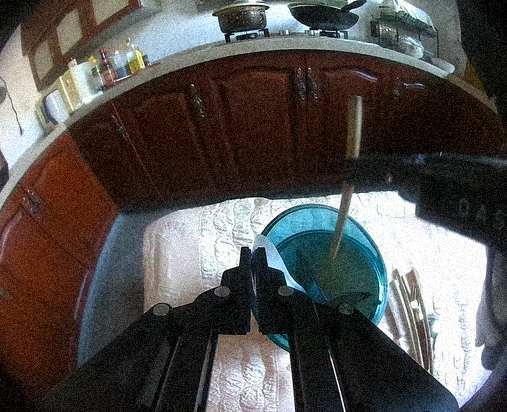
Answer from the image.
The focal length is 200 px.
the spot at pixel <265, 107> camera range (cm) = 68
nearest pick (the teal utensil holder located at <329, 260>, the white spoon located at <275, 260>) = white spoon
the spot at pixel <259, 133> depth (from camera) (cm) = 77
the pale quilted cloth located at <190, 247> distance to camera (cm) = 27
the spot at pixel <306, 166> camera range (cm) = 90
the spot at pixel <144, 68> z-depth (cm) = 76
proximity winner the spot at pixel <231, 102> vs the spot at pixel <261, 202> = spot at pixel <261, 202>
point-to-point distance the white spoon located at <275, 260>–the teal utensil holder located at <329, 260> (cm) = 9
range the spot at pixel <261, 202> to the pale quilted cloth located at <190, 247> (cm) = 12
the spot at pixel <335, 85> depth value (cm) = 59
